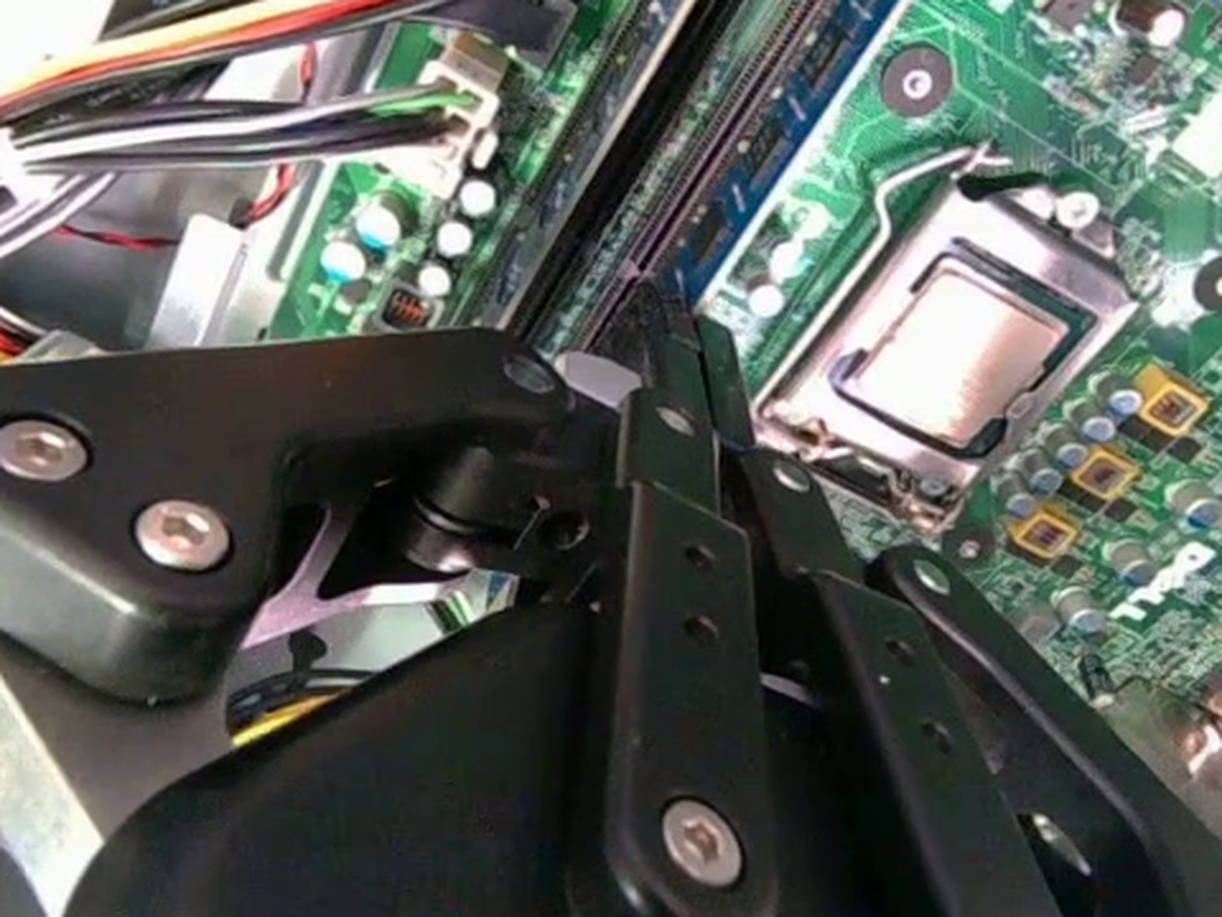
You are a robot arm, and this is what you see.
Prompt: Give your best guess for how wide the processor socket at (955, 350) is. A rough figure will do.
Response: about 0.06 m

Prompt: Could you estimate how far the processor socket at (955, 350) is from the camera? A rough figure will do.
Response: about 0.19 m

